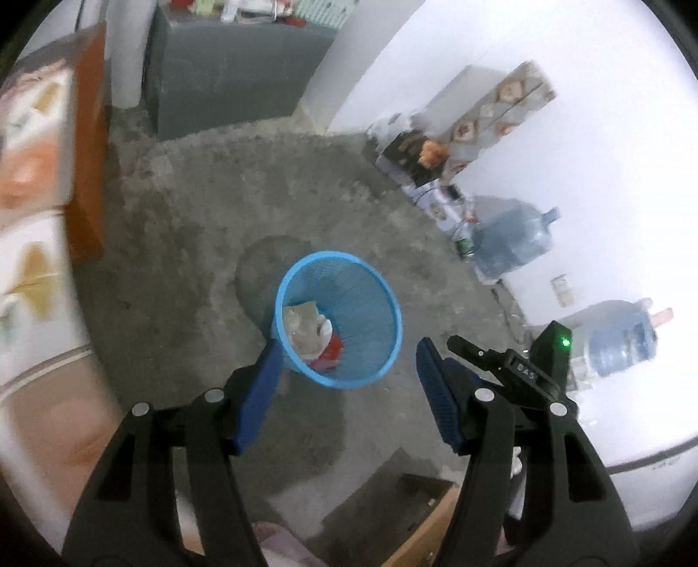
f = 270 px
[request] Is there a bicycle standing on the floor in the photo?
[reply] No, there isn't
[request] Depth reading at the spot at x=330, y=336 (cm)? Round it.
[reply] 61cm
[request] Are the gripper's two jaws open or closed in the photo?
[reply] The gripper's jaws are open, with a wide gap between them.
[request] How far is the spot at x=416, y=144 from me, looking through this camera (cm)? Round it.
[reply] 92cm
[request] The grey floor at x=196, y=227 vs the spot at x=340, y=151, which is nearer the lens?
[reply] The grey floor at x=196, y=227
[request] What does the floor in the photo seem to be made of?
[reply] Bare concrete or cement
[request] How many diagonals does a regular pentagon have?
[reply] Five
